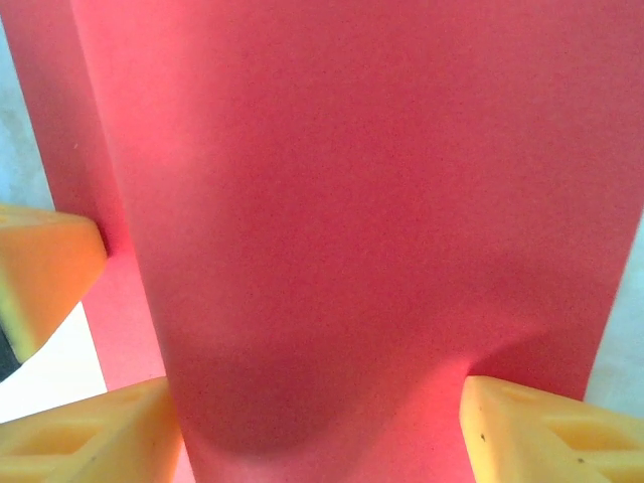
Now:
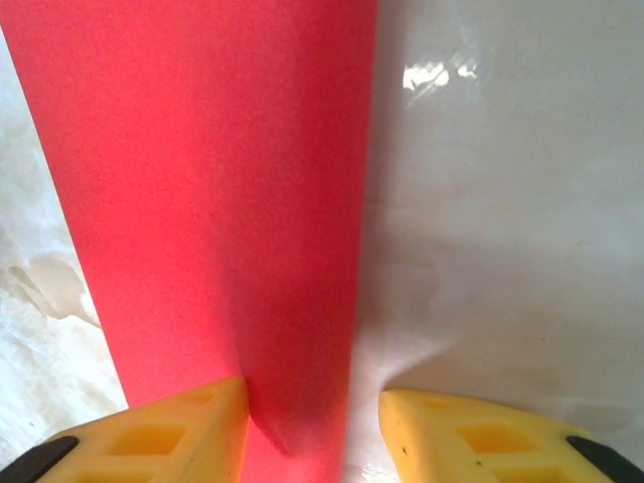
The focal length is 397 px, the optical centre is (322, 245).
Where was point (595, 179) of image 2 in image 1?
out of view
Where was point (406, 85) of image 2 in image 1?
out of view
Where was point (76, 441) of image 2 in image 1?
on the gripper
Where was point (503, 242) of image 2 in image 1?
out of view
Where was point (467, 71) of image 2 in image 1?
out of view
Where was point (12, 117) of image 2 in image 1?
out of view
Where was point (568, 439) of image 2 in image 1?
on the gripper
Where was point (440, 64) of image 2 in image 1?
out of view
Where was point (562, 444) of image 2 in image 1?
on the gripper
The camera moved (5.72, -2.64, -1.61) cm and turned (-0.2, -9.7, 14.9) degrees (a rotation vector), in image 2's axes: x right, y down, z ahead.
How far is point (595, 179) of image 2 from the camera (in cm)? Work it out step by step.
Same point in image 1: out of view, so can't triangulate
Depth by eye ≈ 5.2 cm
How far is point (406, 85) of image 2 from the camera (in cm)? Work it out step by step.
Same point in image 1: out of view, so can't triangulate
Depth by eye ≈ 5.7 cm
